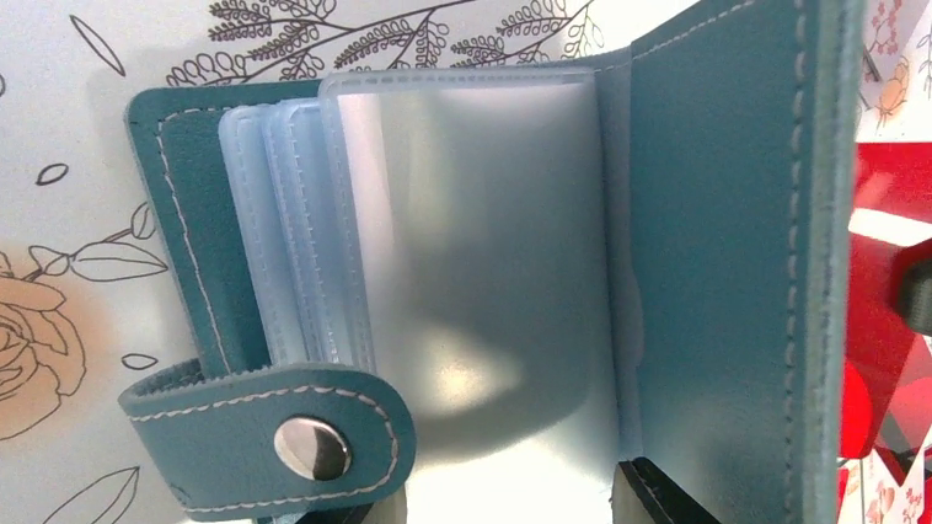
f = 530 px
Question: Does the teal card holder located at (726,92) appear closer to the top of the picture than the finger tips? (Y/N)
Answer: Y.

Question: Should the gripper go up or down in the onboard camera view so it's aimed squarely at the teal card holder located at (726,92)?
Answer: up

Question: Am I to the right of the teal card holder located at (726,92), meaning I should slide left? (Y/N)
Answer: N.

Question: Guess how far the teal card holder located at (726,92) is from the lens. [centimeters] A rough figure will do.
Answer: 6

